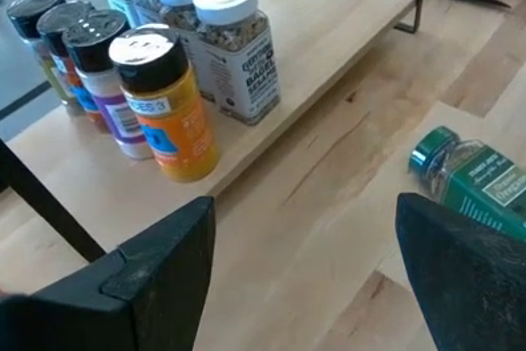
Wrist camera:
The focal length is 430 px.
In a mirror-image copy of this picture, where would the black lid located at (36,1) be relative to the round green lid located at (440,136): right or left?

right

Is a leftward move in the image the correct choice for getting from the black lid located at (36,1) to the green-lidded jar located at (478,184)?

no

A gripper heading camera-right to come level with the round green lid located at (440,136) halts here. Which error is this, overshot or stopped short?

stopped short

